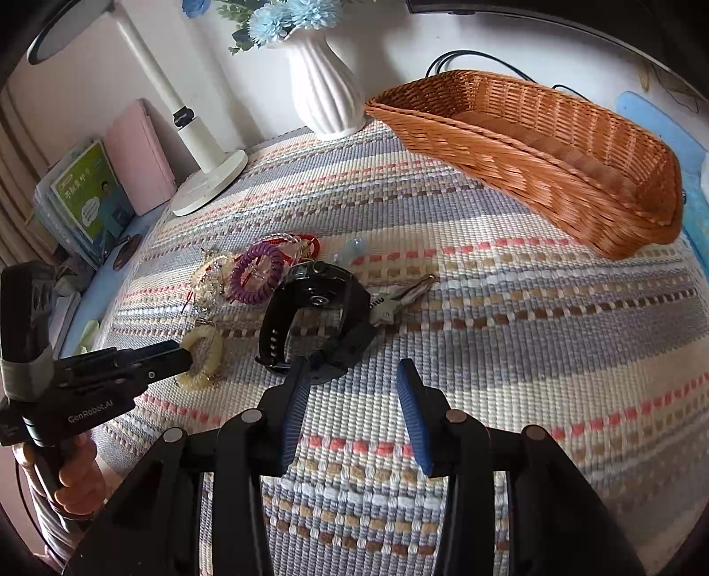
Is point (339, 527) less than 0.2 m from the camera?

Yes

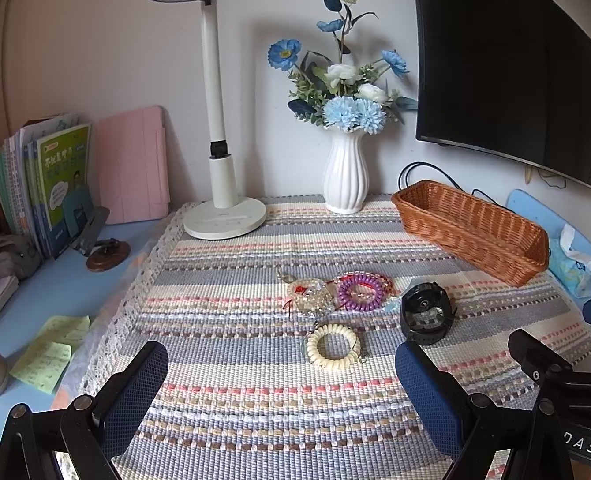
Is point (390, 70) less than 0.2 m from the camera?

No

